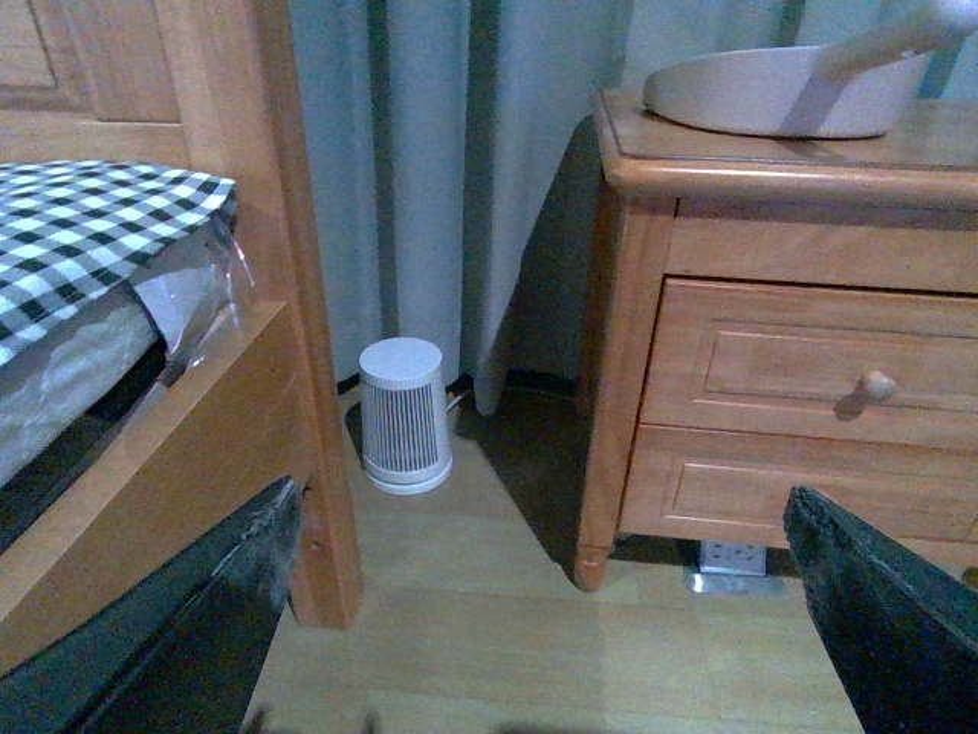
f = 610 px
Q1. Of the two upright gridlines in a rule-of-thirds overlay, which one, right or left, is closer to the dustpan located at x=780, y=92?
A1. Right.

Q2. If the white ribbed cylinder located at x=405, y=415 drifted to the left in the image, would it gain clearance from the nightstand located at x=734, y=352?
A2. Yes.

Q3. Of the white ribbed cylinder located at x=405, y=415 and the nightstand located at x=734, y=352, is the white ribbed cylinder located at x=405, y=415 the one that isn't nearer the camera?
A3. Yes.

Q4. Someone directly in front of the camera, looking back at it, wants to face the nightstand located at x=734, y=352. Should they turn right or left?
A4. Left.

Q5. Suppose the dustpan located at x=780, y=92 and the white ribbed cylinder located at x=405, y=415 switched positions. On which side of the dustpan located at x=780, y=92 would the white ribbed cylinder located at x=405, y=415 then be, left or right?
A5. Right.

